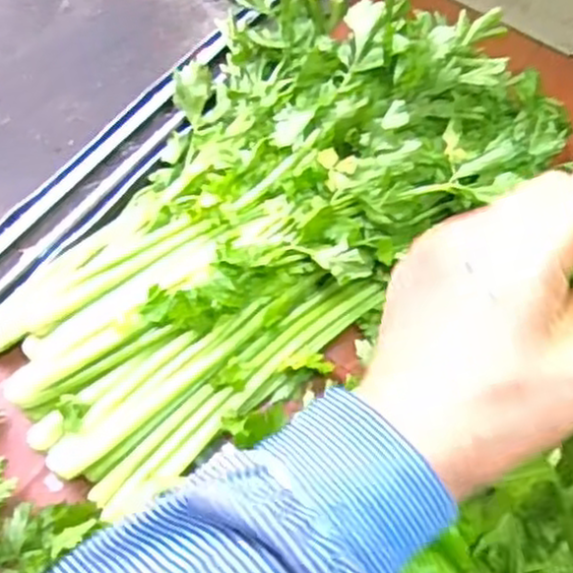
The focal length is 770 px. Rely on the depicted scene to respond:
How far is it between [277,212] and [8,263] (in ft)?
0.954

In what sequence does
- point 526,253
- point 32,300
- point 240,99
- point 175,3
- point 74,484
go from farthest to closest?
1. point 175,3
2. point 240,99
3. point 32,300
4. point 74,484
5. point 526,253

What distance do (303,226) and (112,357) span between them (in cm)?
21.2

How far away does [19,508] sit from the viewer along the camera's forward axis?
680 millimetres

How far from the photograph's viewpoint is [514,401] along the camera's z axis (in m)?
0.218

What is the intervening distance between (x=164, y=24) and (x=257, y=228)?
569mm

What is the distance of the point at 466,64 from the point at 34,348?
52.2cm

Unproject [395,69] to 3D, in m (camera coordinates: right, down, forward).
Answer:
(0.106, -0.212, 0.747)

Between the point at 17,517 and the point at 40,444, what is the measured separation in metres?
0.065

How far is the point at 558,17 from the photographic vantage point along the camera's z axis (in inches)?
35.39

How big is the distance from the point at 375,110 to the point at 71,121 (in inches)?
20.30

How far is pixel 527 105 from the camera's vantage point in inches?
31.85

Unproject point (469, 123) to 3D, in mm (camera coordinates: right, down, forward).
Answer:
(188, -167, 785)

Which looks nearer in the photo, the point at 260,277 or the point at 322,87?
the point at 260,277

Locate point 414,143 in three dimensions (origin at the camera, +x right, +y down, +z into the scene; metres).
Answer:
(0.123, -0.137, 0.731)

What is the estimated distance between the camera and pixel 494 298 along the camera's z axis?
0.218 m

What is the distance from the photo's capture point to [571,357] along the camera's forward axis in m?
0.220

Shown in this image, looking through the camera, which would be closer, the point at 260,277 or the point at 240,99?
the point at 260,277

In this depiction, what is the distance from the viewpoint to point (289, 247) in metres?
0.731

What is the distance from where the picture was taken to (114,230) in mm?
797

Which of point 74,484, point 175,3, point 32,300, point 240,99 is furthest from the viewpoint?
point 175,3

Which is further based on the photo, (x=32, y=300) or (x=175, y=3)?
(x=175, y=3)

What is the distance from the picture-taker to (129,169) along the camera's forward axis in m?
0.857
